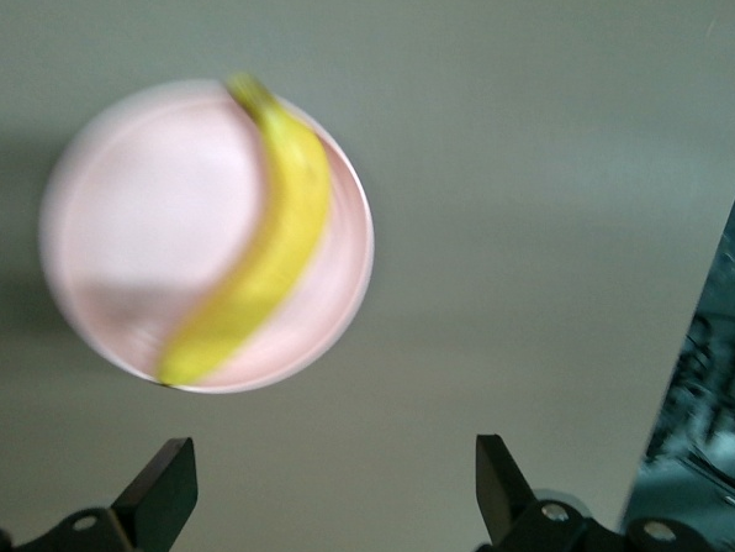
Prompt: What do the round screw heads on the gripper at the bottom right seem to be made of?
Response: Shiny metal

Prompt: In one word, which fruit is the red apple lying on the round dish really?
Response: Banana

Prompt: Determine whether the spot at pixel <359, 316> or the banana at <268, 240> is closer to the camera.
Response: banana at <268, 240>

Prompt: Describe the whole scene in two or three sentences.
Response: A yellow banana lies across a round, pale pink plate on a plain greyish surface. Two dark gripper fingers reach in from the bottom edge of the view. Beyond the edge of the surface on the right, there is a dark, bluish, cluttered area.

